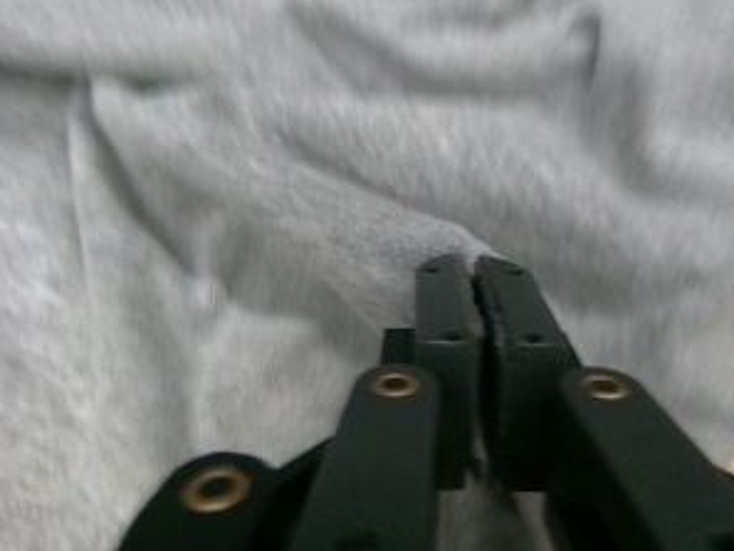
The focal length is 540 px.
distance camera to the spot at (438, 144)	116 millimeters
distance camera to the spot at (317, 366)	101 millimeters
distance camera to the spot at (515, 70)	131 millimeters
distance camera to the spot at (206, 40)	121 millimeters
